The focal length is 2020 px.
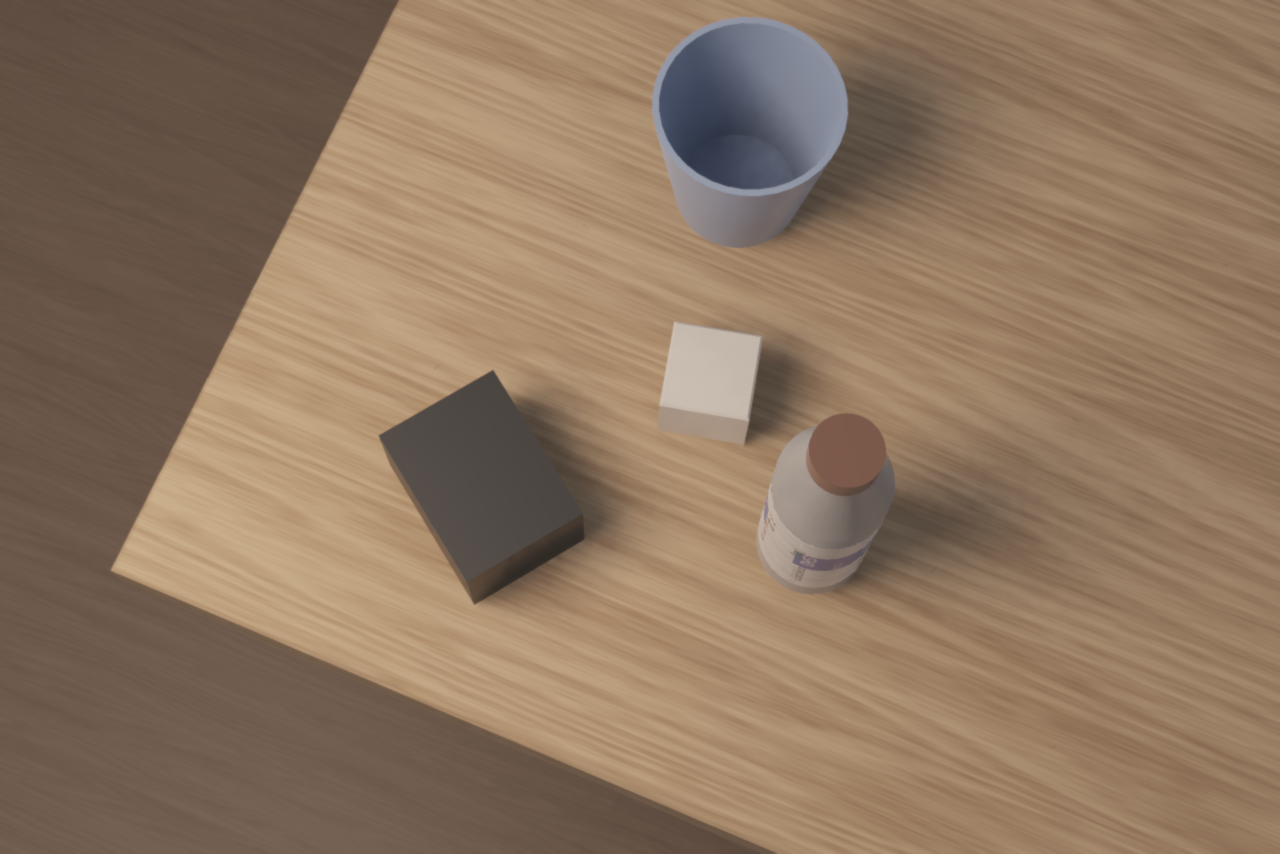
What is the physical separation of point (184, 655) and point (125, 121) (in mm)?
466

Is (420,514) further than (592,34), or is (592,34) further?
(592,34)

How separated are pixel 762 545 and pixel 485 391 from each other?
0.14 meters

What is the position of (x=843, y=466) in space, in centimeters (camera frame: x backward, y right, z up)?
(-78.1, 7.9, -1.5)

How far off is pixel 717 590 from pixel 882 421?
11.2cm

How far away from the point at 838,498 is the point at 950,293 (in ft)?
0.67

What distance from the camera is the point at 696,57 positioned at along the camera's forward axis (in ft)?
2.99

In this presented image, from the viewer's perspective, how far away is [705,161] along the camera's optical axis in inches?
38.54

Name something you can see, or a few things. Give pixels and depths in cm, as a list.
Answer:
- cup (747, 126): 97.6 cm
- cube (709, 383): 90.8 cm

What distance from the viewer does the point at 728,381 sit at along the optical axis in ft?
2.98

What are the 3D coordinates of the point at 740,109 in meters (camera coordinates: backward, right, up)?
(-0.963, 0.048, 0.151)

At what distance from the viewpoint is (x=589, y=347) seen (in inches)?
37.61

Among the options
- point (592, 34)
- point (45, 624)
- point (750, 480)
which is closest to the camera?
point (750, 480)

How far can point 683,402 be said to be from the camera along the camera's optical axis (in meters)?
0.91

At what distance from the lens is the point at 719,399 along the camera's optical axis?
0.91 meters

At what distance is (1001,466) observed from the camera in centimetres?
94.2

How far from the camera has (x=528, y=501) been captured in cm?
88.2

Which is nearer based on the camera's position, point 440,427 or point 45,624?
point 440,427
